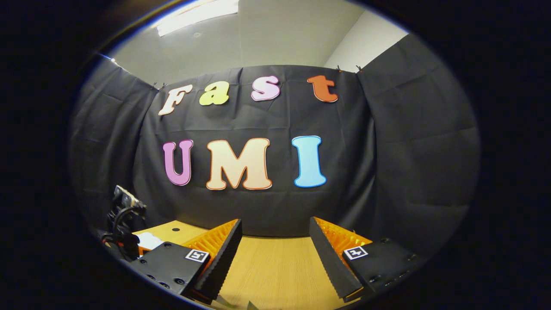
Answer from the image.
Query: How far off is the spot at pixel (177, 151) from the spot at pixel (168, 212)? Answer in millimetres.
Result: 500 mm
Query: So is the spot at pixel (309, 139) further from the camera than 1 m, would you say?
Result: no
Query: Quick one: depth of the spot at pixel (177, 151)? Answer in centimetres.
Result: 70.7 cm
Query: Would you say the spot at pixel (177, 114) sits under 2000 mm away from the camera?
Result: yes
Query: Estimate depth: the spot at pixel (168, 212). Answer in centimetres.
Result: 66.3 cm
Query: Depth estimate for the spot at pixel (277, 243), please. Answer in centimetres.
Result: 60.4 cm
